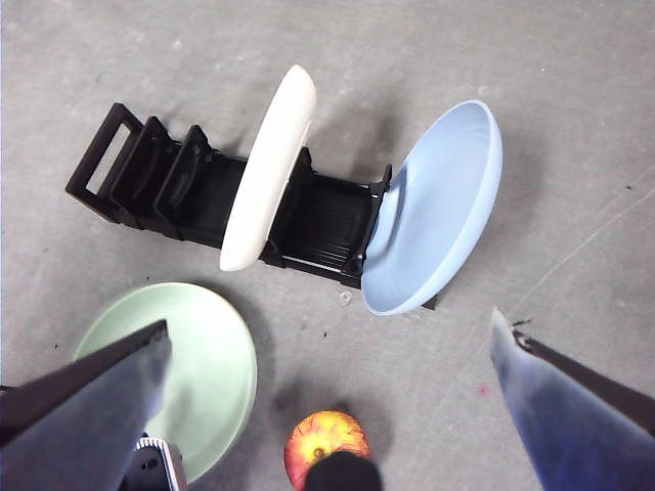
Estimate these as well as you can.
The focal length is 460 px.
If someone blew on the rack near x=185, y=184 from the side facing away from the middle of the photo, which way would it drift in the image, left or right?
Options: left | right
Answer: right
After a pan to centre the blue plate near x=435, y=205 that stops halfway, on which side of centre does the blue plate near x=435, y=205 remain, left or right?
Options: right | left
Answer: right
